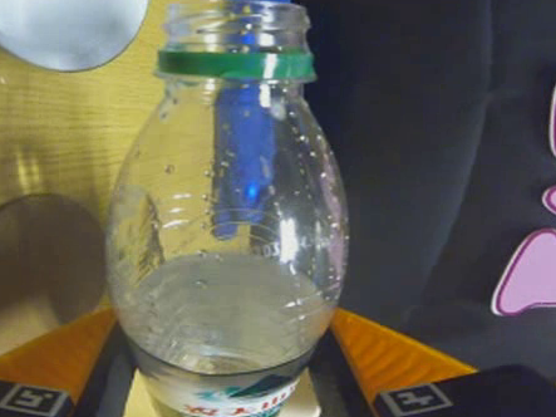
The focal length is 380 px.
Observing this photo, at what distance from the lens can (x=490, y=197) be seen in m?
0.38

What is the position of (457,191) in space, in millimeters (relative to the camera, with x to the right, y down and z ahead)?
(204, -18, 391)

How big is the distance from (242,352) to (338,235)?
4.5 cm

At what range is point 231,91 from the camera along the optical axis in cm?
8.2

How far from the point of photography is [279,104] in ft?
0.28

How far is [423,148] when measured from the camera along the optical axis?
39.1 cm

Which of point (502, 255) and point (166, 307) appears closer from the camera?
point (166, 307)

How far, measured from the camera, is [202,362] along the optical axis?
0.10m

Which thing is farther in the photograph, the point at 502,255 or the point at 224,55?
the point at 502,255

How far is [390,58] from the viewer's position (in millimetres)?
372

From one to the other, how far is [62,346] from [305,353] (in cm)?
7.8

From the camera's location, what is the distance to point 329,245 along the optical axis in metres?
0.10

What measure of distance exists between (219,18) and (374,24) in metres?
0.36

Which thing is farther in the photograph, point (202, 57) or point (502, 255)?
point (502, 255)

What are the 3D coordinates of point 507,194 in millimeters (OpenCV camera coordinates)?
(265, -13, 368)

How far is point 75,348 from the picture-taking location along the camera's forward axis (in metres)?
0.10

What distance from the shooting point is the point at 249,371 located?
101 millimetres

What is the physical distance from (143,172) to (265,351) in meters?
0.06

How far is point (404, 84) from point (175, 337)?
14.85 inches

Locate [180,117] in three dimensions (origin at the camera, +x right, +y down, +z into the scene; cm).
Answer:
(-2.2, -2.4, 8.4)

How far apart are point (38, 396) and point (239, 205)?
74 mm
